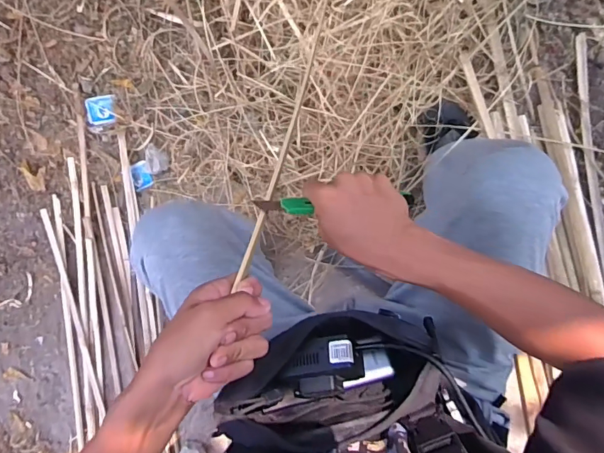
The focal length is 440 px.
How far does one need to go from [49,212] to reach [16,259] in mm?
136

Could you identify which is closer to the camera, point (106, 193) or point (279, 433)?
point (279, 433)

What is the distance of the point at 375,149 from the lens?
932 mm

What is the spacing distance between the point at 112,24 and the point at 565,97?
39.13 inches

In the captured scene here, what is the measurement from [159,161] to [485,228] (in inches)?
29.42

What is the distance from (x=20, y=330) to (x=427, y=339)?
100.0 cm

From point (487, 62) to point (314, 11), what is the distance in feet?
1.29

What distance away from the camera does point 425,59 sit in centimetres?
90.4

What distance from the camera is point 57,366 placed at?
1023mm

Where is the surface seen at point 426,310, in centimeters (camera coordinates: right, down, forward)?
(16.5, 11.1, 58.5)

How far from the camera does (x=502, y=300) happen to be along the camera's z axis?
0.41m

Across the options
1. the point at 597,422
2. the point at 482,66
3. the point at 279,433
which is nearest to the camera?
the point at 597,422

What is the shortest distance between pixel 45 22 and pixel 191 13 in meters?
0.34

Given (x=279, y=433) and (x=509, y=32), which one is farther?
(x=509, y=32)

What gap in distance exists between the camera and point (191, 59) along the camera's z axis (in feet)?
3.18

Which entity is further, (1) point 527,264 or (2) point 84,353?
(2) point 84,353

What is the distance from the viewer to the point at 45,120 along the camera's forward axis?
1.00 meters

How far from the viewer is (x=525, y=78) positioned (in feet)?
3.02

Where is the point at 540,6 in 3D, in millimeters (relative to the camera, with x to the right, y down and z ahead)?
(504, -466, 919)

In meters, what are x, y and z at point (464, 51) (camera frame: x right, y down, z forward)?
(0.352, -0.379, 0.946)

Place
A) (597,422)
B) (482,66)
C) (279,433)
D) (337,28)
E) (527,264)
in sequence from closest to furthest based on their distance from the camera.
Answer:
1. (597,422)
2. (279,433)
3. (527,264)
4. (337,28)
5. (482,66)

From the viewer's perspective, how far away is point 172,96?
0.98 meters

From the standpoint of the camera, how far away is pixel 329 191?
42.2 centimetres
